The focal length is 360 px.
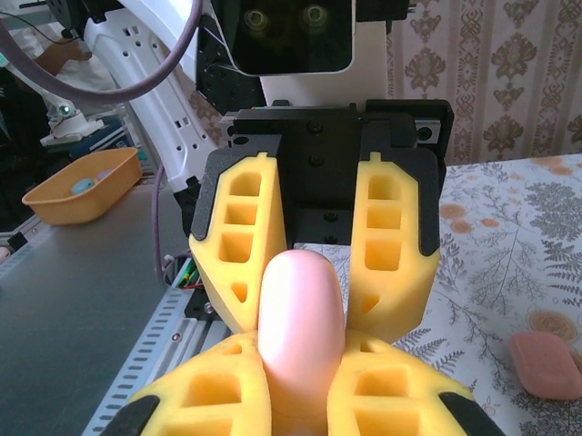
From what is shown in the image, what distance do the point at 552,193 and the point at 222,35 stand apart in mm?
571

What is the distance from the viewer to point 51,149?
118.5 cm

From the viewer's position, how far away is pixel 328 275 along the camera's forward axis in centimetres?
8.2

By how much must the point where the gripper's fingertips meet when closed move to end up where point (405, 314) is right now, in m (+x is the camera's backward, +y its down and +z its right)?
(-0.008, -0.008, 0.031)

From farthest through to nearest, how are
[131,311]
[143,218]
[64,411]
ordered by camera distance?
1. [143,218]
2. [131,311]
3. [64,411]

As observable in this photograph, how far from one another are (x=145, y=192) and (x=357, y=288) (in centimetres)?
77.7

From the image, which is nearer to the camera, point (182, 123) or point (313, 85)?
point (313, 85)

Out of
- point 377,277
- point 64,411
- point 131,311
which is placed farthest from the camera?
point 131,311

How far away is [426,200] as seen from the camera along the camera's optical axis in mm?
112

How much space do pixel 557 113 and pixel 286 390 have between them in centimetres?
76.9

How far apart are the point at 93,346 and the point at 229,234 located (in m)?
0.421

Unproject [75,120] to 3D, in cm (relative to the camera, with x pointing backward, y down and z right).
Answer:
(-122.0, -33.8, -75.9)

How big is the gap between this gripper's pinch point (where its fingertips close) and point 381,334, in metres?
0.024

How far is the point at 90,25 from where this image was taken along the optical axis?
355mm

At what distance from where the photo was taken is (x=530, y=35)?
1.872 feet

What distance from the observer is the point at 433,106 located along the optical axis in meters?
0.140

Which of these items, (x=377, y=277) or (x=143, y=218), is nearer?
(x=377, y=277)

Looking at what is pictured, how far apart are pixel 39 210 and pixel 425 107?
2.603 feet

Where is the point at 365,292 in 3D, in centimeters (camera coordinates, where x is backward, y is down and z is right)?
(-9.9, 2.1, 2.0)

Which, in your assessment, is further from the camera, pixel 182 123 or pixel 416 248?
pixel 182 123

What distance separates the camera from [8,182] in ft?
8.493

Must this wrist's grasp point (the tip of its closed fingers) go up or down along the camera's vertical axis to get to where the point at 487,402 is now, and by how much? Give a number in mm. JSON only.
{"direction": "down", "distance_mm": 121}

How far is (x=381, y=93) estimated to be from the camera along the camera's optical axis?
0.147 metres

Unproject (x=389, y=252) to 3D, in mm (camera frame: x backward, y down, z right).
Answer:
(-108, 10, 29)

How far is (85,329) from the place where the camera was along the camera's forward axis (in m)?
0.460

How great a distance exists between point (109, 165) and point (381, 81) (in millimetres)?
869

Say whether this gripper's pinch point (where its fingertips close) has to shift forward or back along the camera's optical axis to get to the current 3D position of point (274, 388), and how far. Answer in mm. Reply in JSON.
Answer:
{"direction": "back", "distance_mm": 28}
